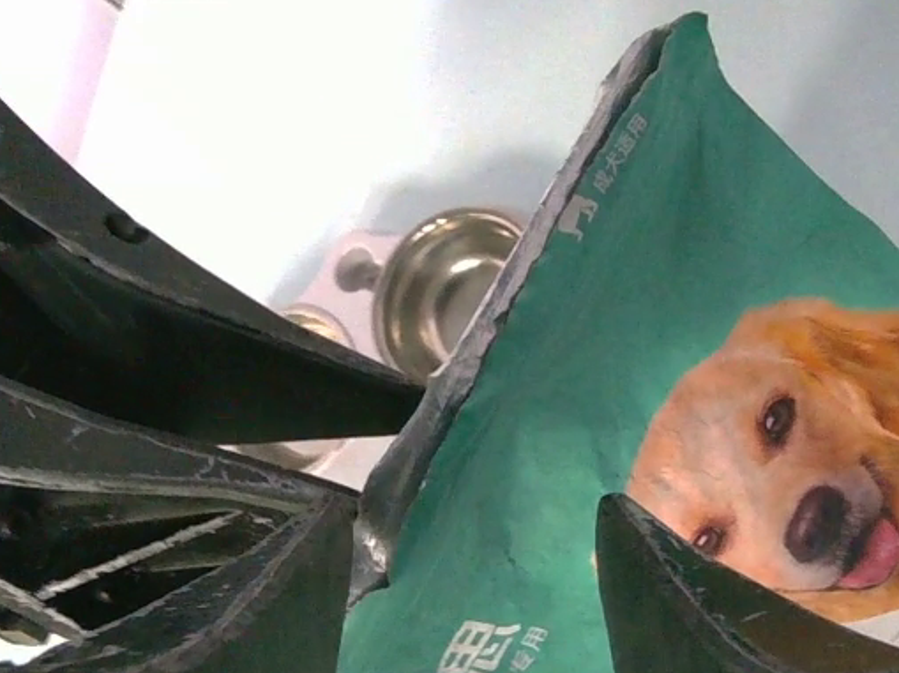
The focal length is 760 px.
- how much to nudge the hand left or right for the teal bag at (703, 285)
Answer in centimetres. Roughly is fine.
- right: 6 cm
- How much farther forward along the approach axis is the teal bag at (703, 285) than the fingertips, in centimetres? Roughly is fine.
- ~6 cm
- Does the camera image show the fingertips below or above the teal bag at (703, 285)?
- below
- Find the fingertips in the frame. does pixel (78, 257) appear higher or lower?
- higher
